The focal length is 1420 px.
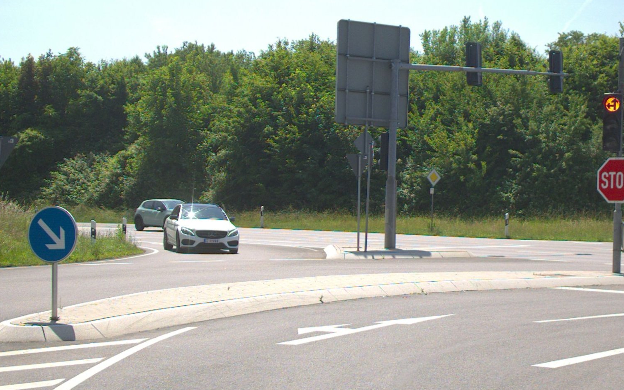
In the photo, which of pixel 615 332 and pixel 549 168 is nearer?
pixel 615 332

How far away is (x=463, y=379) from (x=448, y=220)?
5152 cm

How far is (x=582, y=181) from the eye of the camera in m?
72.6

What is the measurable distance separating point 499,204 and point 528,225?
41.5 feet

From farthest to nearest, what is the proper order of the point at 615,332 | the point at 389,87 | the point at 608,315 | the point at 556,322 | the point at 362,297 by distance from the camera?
the point at 389,87 > the point at 362,297 > the point at 608,315 > the point at 556,322 > the point at 615,332

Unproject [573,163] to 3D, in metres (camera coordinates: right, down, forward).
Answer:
(13.40, -1.60, 72.79)

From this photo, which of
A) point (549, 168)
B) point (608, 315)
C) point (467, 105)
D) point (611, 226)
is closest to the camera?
point (608, 315)

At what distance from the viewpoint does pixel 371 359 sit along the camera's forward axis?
1301cm

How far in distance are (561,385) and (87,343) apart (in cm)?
530

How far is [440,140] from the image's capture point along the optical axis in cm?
7859

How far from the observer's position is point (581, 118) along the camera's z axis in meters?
73.4

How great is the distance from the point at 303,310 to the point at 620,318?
4.16 meters

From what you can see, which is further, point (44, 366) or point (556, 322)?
point (556, 322)

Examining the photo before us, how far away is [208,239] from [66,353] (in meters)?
28.5

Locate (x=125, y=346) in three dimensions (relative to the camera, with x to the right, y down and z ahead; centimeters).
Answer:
(-185, 149, 1411)

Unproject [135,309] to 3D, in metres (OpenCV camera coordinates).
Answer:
(-2.09, 1.34, 16.83)

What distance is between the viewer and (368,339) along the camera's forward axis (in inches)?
597

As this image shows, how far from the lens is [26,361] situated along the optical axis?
12.7 meters

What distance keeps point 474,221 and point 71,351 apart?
5211 cm

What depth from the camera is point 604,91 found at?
77.5m

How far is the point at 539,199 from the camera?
73.4 meters

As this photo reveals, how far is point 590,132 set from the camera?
250 feet

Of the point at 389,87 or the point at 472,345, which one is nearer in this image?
the point at 472,345
